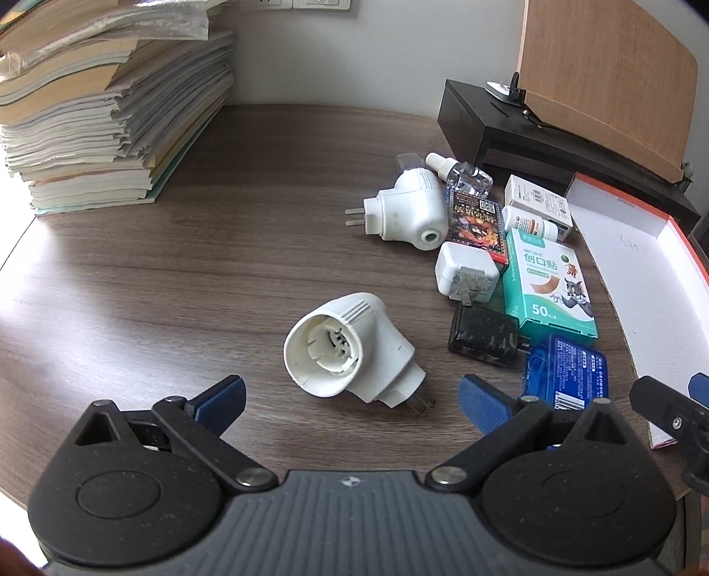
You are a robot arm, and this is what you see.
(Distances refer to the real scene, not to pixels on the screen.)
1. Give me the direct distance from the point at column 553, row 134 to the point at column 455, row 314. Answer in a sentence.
The point at column 553, row 134 and the point at column 455, row 314 sit about 30.8 centimetres from each other.
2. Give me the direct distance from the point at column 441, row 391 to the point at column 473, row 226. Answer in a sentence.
The point at column 441, row 391 and the point at column 473, row 226 sit about 15.0 centimetres from each other.
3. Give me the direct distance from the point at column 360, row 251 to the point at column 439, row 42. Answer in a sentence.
The point at column 360, row 251 and the point at column 439, row 42 sit about 39.2 centimetres from each other.
